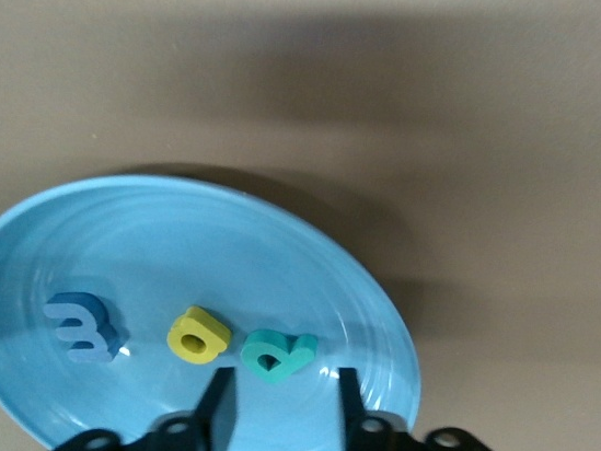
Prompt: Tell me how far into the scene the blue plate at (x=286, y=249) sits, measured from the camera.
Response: Approximately 16.6 centimeters

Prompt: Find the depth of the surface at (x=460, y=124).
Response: Approximately 14.1 centimeters

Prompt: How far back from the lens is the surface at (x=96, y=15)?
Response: Approximately 13.8 centimeters

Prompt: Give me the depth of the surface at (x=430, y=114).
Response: Approximately 14.1 centimeters

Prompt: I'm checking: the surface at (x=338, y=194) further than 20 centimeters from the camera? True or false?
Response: False

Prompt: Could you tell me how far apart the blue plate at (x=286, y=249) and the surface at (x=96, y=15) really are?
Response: Approximately 10.1 centimeters

